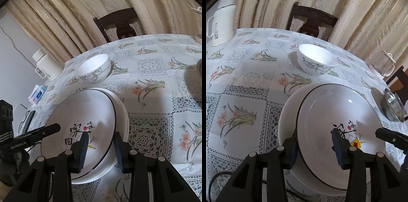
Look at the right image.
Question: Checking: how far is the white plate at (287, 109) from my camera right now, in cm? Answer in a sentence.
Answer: The distance from the camera to the white plate at (287, 109) is 12.4 cm.

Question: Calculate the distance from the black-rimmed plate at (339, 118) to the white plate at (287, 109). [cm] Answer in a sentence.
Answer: The black-rimmed plate at (339, 118) and the white plate at (287, 109) are 9.3 cm apart.

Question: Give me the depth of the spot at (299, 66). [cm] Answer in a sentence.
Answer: The depth of the spot at (299, 66) is 25.8 cm.

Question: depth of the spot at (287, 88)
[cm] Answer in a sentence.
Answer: Relative to the camera, the spot at (287, 88) sits at a depth of 19.6 cm.

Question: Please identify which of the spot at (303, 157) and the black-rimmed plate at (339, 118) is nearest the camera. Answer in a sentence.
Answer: In this photo, of the spot at (303, 157) and the black-rimmed plate at (339, 118), the one closer to the camera is the spot at (303, 157).

